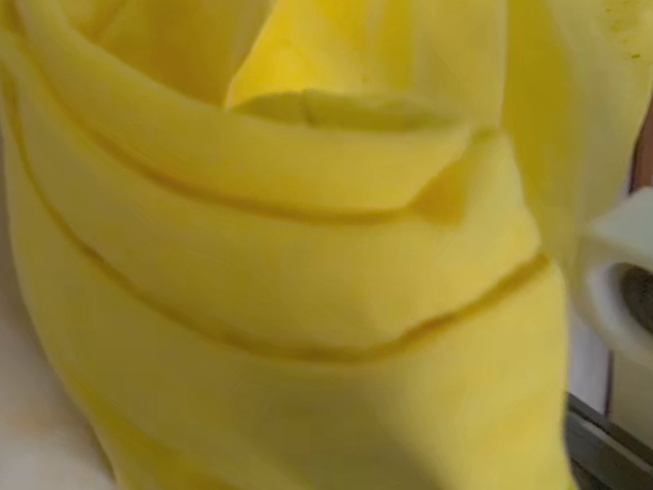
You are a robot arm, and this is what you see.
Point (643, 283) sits 16 cm from the camera.
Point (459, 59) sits 26 cm from the camera.
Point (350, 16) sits 20 cm from the camera.
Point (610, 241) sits 16 cm from the camera.
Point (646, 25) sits 38 cm from the camera.
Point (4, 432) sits 12 cm from the camera.
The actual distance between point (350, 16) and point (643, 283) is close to 9 cm.
